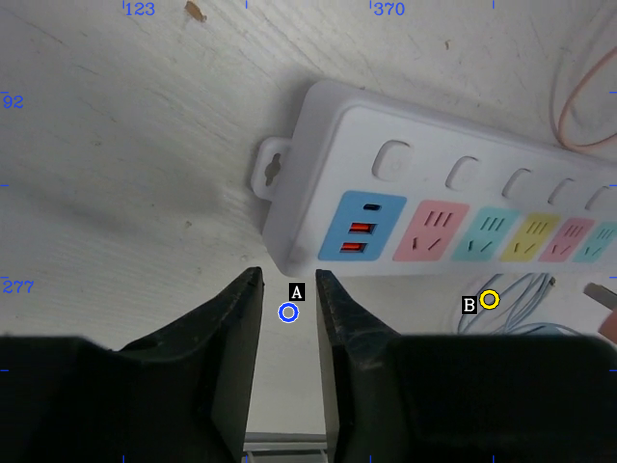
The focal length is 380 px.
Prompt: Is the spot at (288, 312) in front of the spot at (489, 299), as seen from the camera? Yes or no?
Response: yes

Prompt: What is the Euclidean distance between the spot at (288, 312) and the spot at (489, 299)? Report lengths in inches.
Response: 7.4

